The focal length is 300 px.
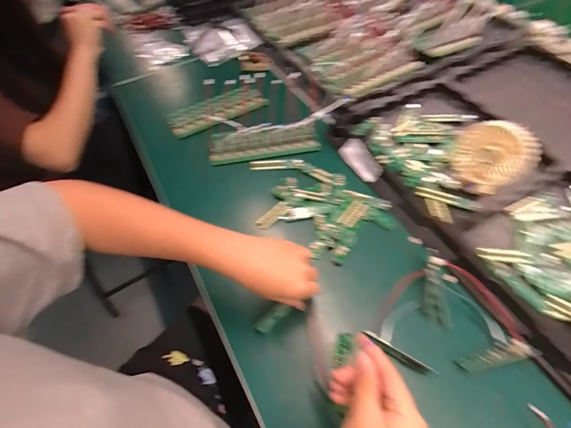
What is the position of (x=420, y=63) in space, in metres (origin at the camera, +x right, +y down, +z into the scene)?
(0.285, -0.317, 0.648)

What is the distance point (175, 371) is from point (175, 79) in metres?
0.664

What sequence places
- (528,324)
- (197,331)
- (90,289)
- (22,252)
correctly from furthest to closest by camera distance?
(90,289), (197,331), (528,324), (22,252)

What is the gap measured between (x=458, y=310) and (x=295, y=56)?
2.037ft

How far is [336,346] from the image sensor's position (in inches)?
14.77

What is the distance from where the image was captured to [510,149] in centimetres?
42.1

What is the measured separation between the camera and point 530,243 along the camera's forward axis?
44.2 centimetres

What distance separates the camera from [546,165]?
495 millimetres

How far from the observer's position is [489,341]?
361 mm

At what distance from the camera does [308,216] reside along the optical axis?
472 mm

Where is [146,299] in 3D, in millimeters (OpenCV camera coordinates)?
(-502, 308, 1063)

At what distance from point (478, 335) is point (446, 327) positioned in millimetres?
34

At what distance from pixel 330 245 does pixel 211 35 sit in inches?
27.54

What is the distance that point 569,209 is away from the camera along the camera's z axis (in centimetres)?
46.6

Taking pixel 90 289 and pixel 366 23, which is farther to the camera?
pixel 90 289

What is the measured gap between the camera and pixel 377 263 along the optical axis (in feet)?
1.408

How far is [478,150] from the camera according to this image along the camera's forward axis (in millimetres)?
443

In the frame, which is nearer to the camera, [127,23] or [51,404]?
[51,404]

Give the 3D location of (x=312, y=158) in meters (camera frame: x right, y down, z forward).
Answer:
(0.049, -0.103, 0.558)

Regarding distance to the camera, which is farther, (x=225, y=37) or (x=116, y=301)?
(x=116, y=301)

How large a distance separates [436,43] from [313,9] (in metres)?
0.337

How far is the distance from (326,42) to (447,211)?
48.8 centimetres

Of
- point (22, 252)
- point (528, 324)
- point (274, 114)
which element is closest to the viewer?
point (22, 252)
